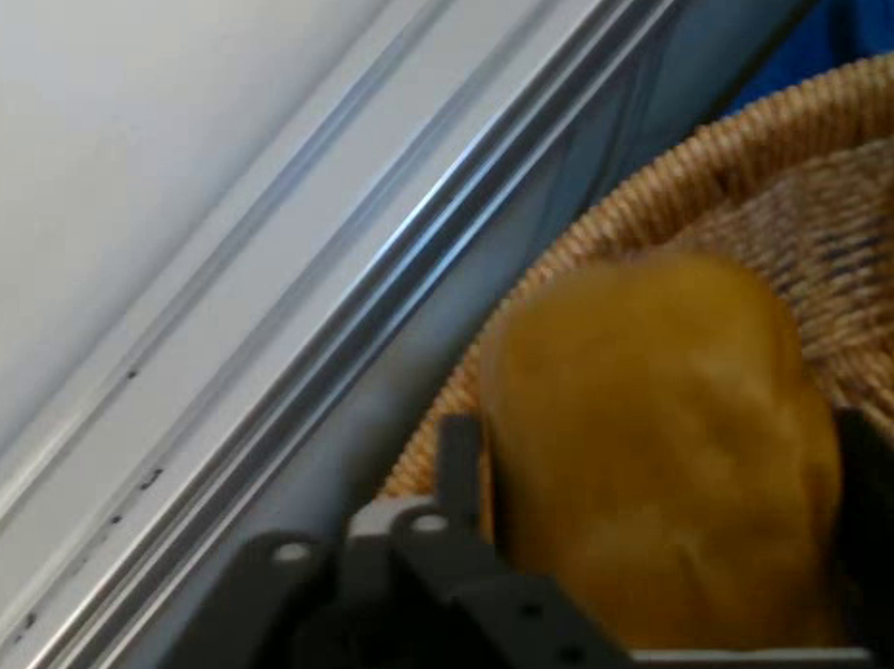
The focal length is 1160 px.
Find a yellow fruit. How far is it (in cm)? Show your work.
Position in the image: (660, 430)
Opposite edges: (493, 462), (838, 445)
Apparent span = √((838 − 493)² + (462 − 445)²) = 345 px
Physical span ≈ 4.8 cm
Depth = focal length × physical span / apparent span = 1160 × 4.8 / 345 = 16.1 cm
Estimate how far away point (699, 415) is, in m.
0.154
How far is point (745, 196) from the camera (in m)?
0.257
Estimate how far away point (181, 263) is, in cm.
40.3
